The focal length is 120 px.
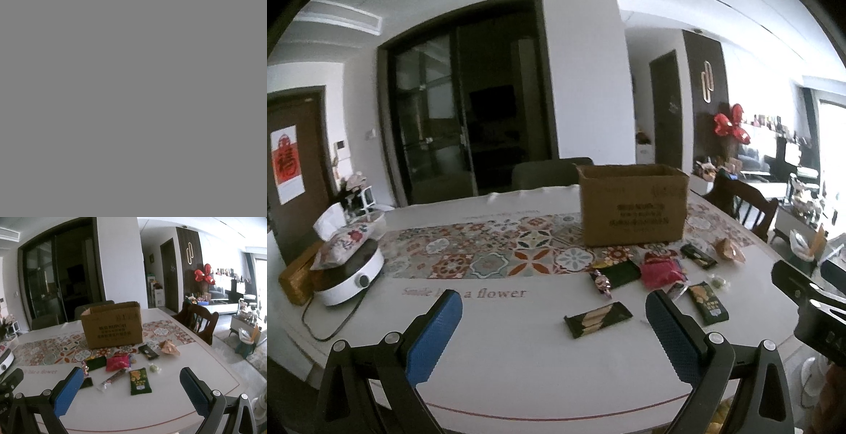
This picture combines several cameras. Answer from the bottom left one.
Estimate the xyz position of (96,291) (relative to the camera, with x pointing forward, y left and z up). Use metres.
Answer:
(1.690, 0.557, 0.534)

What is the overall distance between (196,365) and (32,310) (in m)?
2.408

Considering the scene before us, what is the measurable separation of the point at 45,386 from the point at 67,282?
5.823 ft

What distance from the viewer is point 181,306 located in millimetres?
2797

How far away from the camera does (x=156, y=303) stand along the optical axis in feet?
12.629

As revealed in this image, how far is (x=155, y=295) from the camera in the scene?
3.746 meters

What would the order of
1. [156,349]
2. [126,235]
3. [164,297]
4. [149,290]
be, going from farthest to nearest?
[149,290] > [164,297] > [126,235] > [156,349]

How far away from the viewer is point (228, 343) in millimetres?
1478

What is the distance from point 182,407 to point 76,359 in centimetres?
40.2

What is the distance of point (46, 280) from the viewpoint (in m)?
1.452

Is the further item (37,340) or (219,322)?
(219,322)

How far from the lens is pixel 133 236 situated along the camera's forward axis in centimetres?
135.2

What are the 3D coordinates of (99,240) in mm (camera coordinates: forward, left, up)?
(1296, 471, 1223)

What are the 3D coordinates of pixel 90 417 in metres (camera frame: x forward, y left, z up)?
(0.192, 0.098, -0.206)

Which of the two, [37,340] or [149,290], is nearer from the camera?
[37,340]

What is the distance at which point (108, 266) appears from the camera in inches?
57.92

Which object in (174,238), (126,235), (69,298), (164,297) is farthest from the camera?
(164,297)

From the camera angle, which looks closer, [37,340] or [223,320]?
[37,340]

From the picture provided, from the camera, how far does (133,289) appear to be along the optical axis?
1650mm

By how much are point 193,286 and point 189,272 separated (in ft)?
1.243

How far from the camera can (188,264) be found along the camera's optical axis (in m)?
2.305

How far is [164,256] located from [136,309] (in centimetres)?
354.4

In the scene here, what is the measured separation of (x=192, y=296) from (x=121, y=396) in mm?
2644
